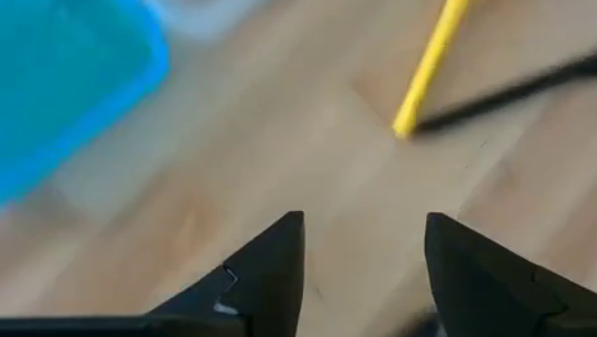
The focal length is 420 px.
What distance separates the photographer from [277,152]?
0.221m

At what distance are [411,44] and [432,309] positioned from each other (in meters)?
0.141

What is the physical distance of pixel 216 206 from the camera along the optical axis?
0.220 metres

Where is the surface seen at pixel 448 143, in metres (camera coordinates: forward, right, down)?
(0.217, 0.081, -0.013)

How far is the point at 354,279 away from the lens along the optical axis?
0.214m

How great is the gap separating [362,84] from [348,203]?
0.065m

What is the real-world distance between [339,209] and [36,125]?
0.164 m

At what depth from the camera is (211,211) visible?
220 mm

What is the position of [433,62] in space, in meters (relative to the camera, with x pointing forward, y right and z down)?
(0.213, 0.071, -0.056)

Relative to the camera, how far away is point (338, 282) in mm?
214

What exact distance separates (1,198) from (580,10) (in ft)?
1.051

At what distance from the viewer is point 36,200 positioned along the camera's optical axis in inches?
8.85

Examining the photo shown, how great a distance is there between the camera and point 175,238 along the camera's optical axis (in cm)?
22.0

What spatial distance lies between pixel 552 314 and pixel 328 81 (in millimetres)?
181

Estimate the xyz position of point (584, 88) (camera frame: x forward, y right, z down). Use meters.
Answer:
(0.216, 0.158, -0.044)

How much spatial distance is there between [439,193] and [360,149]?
0.048 m

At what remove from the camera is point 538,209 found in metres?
0.212

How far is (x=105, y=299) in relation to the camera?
219mm
